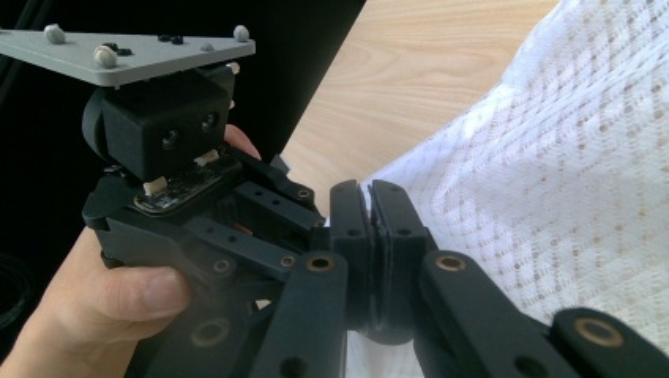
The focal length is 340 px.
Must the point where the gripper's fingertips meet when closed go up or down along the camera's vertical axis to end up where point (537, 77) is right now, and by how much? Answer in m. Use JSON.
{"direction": "up", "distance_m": 0.061}

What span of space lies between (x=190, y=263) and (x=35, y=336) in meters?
0.13

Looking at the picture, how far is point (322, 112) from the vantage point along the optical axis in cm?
36.6

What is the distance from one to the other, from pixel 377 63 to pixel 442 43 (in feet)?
0.24

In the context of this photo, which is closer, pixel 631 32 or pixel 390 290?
pixel 390 290

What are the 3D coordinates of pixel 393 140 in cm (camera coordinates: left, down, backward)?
(-4.5, -3.6, -26.2)

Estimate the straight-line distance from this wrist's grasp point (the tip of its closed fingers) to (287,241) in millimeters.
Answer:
30

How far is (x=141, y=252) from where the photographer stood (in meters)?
0.11

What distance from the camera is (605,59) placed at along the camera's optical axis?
14.6 cm

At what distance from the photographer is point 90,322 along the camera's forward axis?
0.14 meters

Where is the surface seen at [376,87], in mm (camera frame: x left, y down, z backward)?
(-38, -90, -305)

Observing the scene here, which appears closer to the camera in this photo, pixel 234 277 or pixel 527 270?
pixel 234 277

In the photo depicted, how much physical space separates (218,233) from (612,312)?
14.6 centimetres

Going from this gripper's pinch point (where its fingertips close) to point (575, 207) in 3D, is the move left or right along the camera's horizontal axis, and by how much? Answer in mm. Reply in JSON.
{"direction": "right", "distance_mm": 92}

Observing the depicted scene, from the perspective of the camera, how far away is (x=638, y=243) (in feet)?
0.41

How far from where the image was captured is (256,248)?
0.11m

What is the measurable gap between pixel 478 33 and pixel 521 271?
16.6 centimetres

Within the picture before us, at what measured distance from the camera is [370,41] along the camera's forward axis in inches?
13.57

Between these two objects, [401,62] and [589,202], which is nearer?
[589,202]

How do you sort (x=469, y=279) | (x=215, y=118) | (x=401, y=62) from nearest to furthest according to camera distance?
(x=469, y=279), (x=215, y=118), (x=401, y=62)

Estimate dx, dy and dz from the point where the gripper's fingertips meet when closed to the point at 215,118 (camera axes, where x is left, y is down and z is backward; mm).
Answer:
(53, -32, -14)

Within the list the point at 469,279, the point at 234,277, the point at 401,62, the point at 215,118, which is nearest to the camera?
the point at 469,279

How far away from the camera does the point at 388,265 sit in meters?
0.08

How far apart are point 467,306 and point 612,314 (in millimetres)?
112

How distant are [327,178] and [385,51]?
130 mm

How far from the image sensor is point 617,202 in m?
0.13

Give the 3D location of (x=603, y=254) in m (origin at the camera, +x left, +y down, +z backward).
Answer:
(-0.106, 0.026, -0.134)
